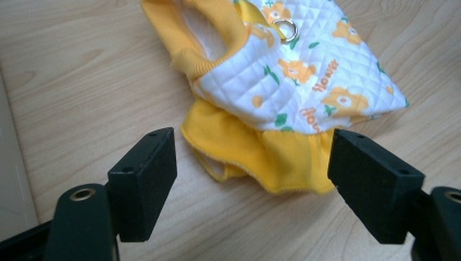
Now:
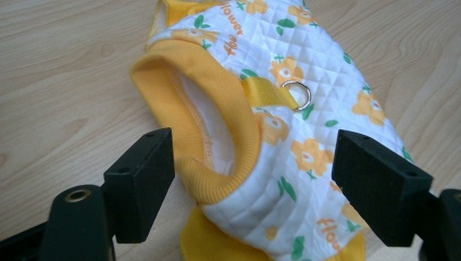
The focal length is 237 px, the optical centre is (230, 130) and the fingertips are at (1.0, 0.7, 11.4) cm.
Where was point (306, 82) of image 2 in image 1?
[293, 20]
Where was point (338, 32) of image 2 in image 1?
out of view
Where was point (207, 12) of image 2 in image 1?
out of view
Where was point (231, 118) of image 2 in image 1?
[224, 27]
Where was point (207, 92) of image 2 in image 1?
[205, 13]
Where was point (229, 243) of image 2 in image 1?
[222, 121]
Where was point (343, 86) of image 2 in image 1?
[324, 18]
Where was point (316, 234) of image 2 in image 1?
[298, 117]
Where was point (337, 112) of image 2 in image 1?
[319, 36]
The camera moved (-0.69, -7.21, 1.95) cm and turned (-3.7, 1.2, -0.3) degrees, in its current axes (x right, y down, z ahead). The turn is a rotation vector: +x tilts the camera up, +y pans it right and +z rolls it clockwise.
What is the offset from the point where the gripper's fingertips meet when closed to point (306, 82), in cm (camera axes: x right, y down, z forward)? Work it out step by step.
Match in image 1: (293, 20)
Lens distortion: small
Without the rotation = (293, 20) rotated by (3.7, -1.2, 0.3) degrees = (290, 2)
Disparity in y = 2 - 82 = -80 px
Pixels from centre = 2 - 130 = -128 px
Depth = (focal length * move down - pixels from centre * move ahead) / disparity = (237 * (-7.21) - (-128) * 1.95) / (-80) = (-1708.77 - (-249.6)) / (-80) = -1459.17 / (-80) = 18.2 cm
Right of the camera = (x - centre x) * depth / focal length = (306 - 230) * 18.2 / 237 = 5.8 cm
Down from the camera = (y - centre y) * depth / focal length = (82 - 130) * 18.2 / 237 = -3.7 cm
From the fingertips = (right, down, depth) - fingertips = (5.8, -3.7, 18.2) - (1.0, 0.7, 11.4) = (4.8, -4.4, 6.8) cm
Between the fingers? no
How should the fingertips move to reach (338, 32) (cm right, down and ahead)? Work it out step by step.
Match in image 1: out of view, so can't triangulate
Estimated depth ≈ 23.7 cm
Right of the camera ≈ 10.9 cm
Down from the camera ≈ -10.0 cm
From the fingertips = (right, down, depth) - fingertips = (10.9, -10.0, 23.7) - (1.0, 0.7, 11.4) = (9.9, -10.7, 12.3) cm
Between the fingers? no
